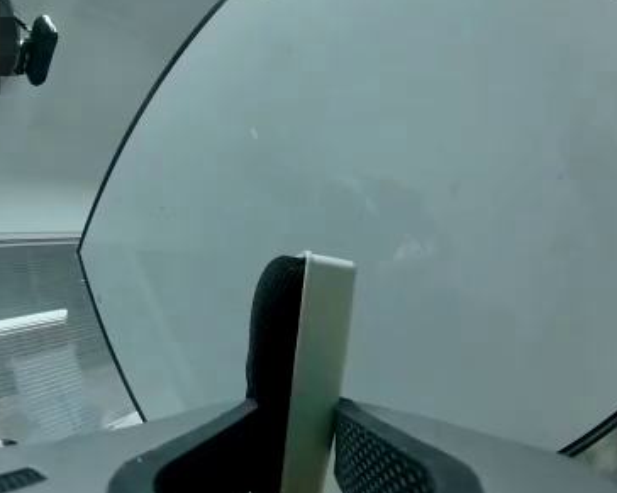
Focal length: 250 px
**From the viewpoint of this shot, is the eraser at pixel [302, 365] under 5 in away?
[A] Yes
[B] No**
A

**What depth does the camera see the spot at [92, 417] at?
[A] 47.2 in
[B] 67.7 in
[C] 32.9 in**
C

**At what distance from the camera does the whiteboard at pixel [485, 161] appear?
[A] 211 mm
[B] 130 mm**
A

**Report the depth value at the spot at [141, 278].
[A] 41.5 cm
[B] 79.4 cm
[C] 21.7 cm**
A

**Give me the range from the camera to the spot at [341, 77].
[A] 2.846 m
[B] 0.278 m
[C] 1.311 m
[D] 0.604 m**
B

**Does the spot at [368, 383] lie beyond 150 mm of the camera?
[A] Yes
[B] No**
A

